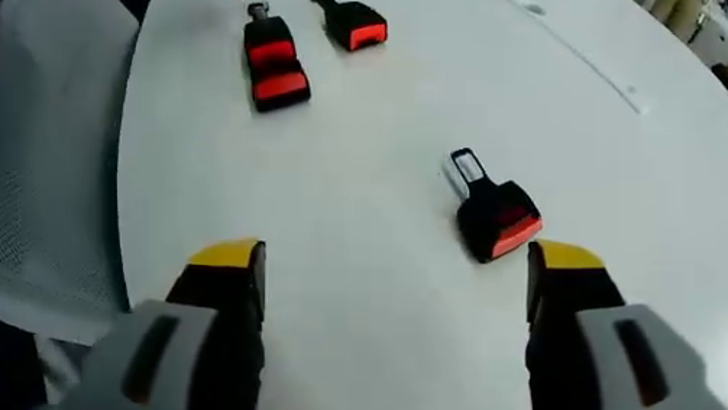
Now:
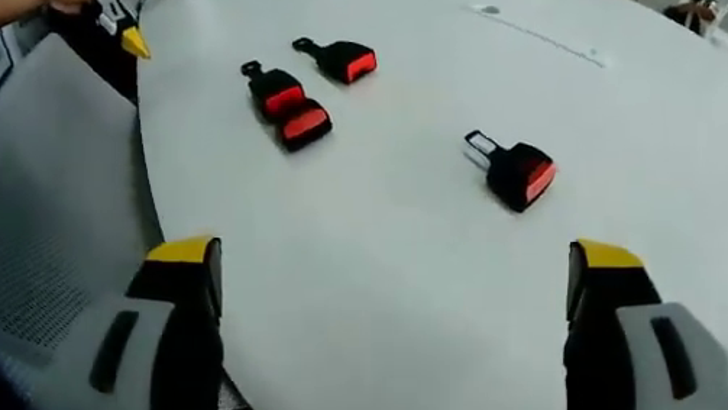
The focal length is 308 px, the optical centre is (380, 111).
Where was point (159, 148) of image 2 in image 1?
[144, 76]
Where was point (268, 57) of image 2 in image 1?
[280, 1]
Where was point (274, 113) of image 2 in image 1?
[255, 66]
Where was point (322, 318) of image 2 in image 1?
hidden
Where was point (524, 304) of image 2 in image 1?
[441, 367]
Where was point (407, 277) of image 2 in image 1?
[326, 293]
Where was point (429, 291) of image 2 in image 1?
[343, 317]
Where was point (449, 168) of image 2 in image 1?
[421, 183]
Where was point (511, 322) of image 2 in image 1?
[418, 380]
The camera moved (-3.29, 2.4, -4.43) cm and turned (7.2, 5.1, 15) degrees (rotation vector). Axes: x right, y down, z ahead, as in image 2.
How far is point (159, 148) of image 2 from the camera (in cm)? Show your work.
Match in image 1: (144, 76)
Lens distortion: too large to triangulate
Depth ≈ 29.7 cm
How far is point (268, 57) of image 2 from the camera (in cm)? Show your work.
Match in image 1: (280, 1)
Lens distortion: too large to triangulate
Depth ≈ 43.4 cm
